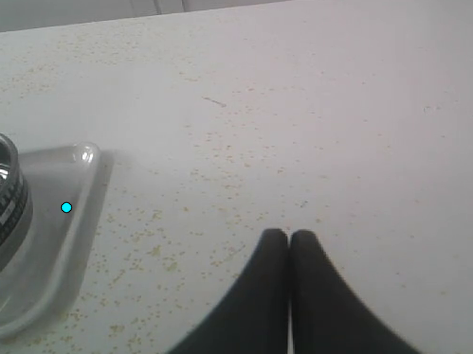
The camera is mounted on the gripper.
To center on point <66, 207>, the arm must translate left.
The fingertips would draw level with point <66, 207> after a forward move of 25 cm.
